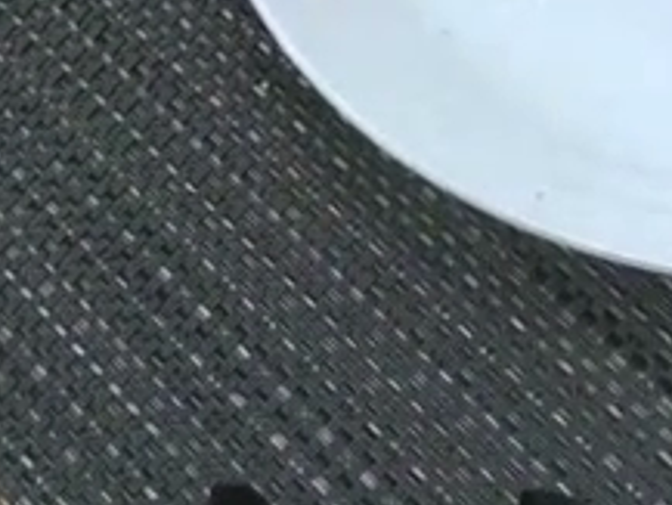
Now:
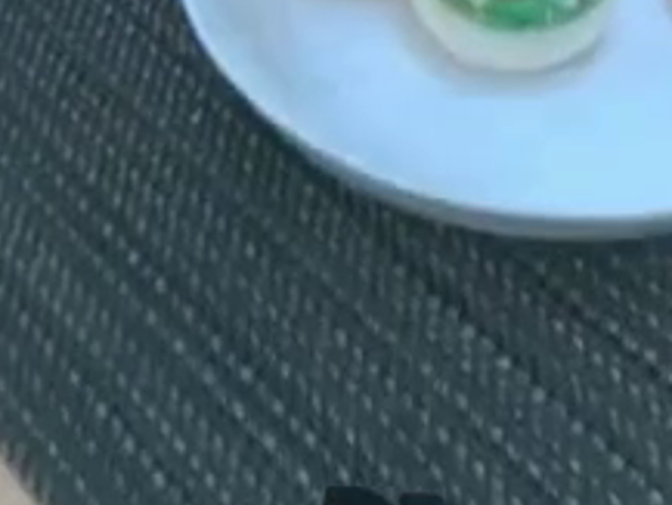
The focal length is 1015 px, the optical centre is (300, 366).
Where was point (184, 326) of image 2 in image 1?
[281, 414]
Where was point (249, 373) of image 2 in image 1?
[372, 478]
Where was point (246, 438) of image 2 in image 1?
out of view
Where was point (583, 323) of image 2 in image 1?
out of view
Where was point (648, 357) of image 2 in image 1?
out of view
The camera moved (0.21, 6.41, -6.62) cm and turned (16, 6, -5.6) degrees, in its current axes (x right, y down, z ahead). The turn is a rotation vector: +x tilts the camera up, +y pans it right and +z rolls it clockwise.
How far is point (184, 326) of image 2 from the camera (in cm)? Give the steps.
Same point in image 1: (281, 414)
Lens distortion: small
With the camera's turn undone = (281, 414) rotated by (-16, -6, 5.6) degrees = (150, 703)
Shift in y = 703 − 326 = 377 px
Pixels from centre = 703 − 366 = 337 px
Depth = (focal length × move down − pixels from centre × move ahead) ÷ shift = (1015 × 6.41 − 337 × (-6.62)) ÷ 377 = (6506.15 − (-2230.94)) ÷ 377 = 8737.09 ÷ 377 = 23.2 cm
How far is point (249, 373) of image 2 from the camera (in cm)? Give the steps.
Same point in image 1: (372, 478)
Lens distortion: small
With the camera's turn undone = (372, 478) rotated by (-16, -6, 5.6) degrees = (240, 783)
Shift in y = 783 − 373 = 410 px
Pixels from centre = 783 − 366 = 417 px
Depth = (focal length × move down − pixels from centre × move ahead) ÷ shift = (1015 × 6.41 − 417 × (-6.62)) ÷ 410 = (6506.15 − (-2760.54)) ÷ 410 = 9266.69 ÷ 410 = 22.6 cm
